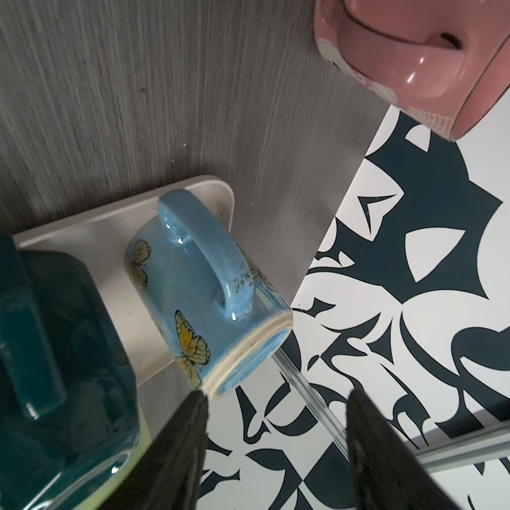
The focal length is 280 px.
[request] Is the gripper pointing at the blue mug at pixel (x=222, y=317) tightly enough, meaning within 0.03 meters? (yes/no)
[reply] no
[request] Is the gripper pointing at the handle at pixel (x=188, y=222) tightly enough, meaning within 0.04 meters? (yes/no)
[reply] no
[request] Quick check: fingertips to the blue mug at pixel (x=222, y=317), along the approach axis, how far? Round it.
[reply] approximately 0.08 meters
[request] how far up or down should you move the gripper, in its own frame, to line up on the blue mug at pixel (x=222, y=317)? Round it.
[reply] down: 0.03 meters
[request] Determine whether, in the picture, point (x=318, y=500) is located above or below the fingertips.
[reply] below
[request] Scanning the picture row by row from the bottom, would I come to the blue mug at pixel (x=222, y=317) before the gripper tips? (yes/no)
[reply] no
